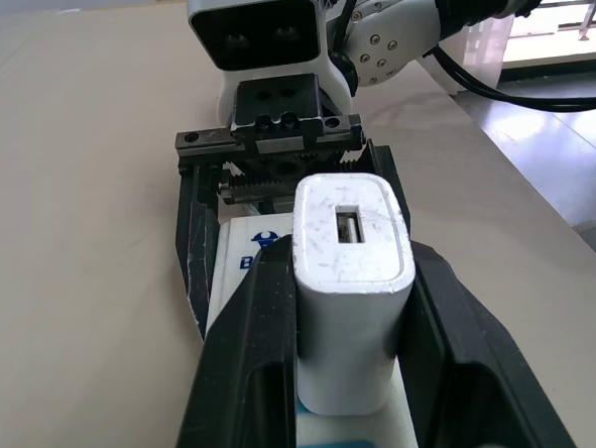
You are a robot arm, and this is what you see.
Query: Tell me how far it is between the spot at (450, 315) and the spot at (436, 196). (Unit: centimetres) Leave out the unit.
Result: 16.1
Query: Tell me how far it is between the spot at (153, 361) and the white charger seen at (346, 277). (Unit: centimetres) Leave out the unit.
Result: 11.2
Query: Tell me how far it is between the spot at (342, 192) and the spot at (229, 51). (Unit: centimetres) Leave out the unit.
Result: 8.4
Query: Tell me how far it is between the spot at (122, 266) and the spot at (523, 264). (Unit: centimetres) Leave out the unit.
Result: 18.8
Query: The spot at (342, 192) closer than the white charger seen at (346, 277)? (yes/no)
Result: no
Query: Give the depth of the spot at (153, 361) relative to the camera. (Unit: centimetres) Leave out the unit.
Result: 15.4
